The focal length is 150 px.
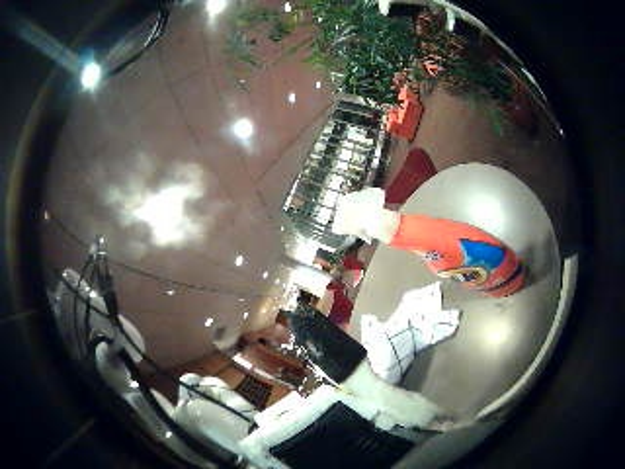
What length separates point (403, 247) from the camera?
0.132 m

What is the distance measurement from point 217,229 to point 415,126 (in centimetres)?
476.6

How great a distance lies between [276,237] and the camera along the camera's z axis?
16.428 ft

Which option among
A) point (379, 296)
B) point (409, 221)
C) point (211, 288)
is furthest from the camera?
point (211, 288)

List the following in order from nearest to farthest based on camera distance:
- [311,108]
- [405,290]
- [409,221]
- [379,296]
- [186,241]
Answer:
[409,221] → [405,290] → [379,296] → [186,241] → [311,108]

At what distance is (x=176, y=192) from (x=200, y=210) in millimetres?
525

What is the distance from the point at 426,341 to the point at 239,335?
20.111ft

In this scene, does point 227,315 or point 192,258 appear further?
point 227,315

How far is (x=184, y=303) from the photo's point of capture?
2.054 m

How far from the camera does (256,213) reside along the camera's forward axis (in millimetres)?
3607

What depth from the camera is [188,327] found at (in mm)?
2164

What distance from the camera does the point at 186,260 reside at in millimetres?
1996

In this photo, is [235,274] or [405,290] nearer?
[405,290]

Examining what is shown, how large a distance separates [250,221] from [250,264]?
1.318 metres

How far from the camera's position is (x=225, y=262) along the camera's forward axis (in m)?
2.999

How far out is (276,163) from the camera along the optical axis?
3634 mm

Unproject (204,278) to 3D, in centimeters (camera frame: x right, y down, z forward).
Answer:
(-209.8, 94.3, 246.9)

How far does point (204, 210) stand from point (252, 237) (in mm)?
1735

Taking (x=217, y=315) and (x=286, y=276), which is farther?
(x=286, y=276)

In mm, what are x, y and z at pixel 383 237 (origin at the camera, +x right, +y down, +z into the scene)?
(72, 7, 137)

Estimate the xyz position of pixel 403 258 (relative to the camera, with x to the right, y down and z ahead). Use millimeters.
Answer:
(336, 103, 483)

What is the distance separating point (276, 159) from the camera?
3550mm

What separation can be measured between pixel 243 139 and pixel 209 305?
11.728 ft
